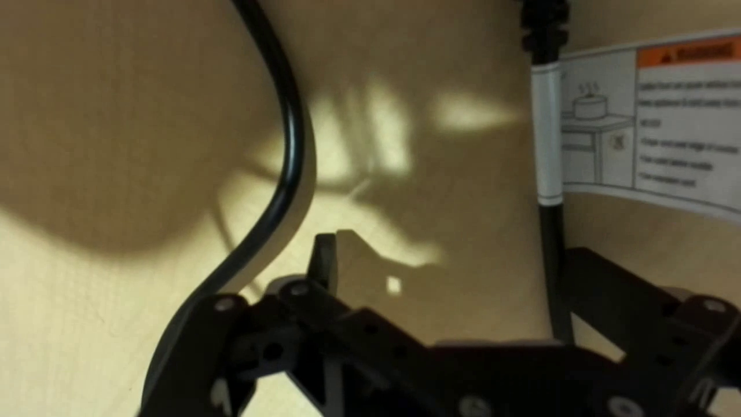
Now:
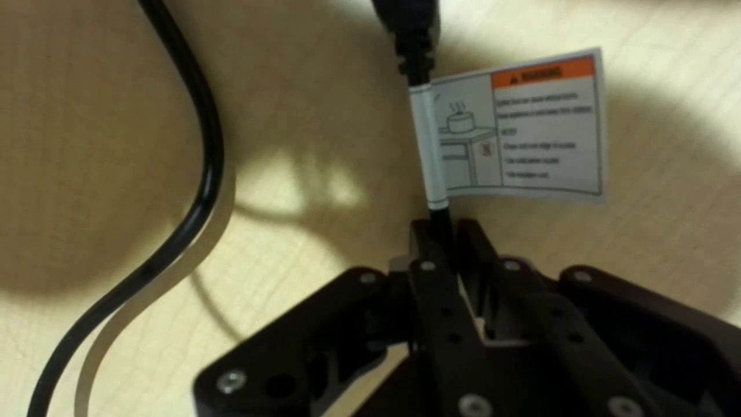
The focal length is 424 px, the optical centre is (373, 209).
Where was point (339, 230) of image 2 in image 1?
[410, 216]
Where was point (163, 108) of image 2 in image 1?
[229, 82]
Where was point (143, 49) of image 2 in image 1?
[208, 18]
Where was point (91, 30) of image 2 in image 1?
out of view
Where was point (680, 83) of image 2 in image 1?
out of view
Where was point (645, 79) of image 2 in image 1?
out of view
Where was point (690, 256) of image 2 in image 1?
out of view
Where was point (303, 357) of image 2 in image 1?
on the gripper
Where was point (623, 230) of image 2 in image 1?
out of view
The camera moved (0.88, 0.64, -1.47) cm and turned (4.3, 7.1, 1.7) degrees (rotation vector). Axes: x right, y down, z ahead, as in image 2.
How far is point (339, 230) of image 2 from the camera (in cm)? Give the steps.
In image 1: (410, 216)
Lens distortion: small
Corrected for the turn = (410, 216) rotated by (-4.3, -7.1, -1.7) degrees = (358, 248)
Shift in x = 358 − 339 = 19 px
Pixels from centre = 358 − 373 = -15 px
Depth = (focal length × move right − pixels from centre × move ahead) / shift = (424 × 0.88 − (-15) × (-1.47)) / 19 = (373.12 − 22.05) / 19 = 351.07 / 19 = 18.5 cm
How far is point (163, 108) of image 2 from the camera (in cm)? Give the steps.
In image 1: (229, 82)
Lens distortion: small
Corrected for the turn = (229, 82) rotated by (-4.3, -7.1, -1.7) degrees = (168, 116)
Shift in y = 116 − 108 = 8 px, too small to triangulate
Depth by eye ≈ 17.1 cm
